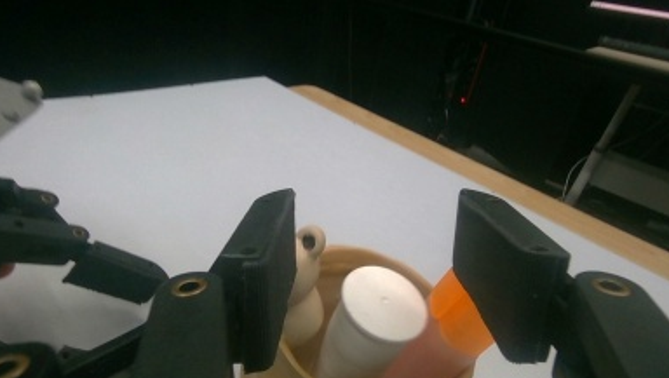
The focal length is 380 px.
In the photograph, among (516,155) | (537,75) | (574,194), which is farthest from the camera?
(516,155)

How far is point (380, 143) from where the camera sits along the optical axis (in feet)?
1.492

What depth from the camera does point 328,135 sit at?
45.6 centimetres

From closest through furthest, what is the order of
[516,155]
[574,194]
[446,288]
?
[446,288]
[574,194]
[516,155]

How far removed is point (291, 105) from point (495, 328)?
473mm

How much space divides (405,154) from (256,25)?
3.122 ft

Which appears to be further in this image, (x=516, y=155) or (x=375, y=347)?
(x=516, y=155)

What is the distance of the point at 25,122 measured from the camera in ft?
1.191

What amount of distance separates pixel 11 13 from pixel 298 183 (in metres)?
0.799

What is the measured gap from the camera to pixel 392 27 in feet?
4.291

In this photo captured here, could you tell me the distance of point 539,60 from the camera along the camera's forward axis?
5.271 feet

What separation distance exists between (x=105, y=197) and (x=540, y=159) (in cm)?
174.0

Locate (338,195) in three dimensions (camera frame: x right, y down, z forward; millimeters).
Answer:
(4, 6, 344)

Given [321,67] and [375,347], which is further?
[321,67]

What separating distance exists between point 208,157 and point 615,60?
3.195 feet

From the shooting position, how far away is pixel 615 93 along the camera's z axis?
4.742ft

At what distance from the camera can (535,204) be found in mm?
412

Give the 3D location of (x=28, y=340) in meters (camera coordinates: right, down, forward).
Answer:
(-0.154, 0.076, 0.189)

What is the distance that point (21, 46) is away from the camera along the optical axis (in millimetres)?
783

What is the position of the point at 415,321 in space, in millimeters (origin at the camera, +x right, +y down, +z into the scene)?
(21, 35, 99)

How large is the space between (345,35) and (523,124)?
2.990 ft

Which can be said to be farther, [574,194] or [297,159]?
[574,194]

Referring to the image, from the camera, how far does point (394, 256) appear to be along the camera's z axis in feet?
0.924
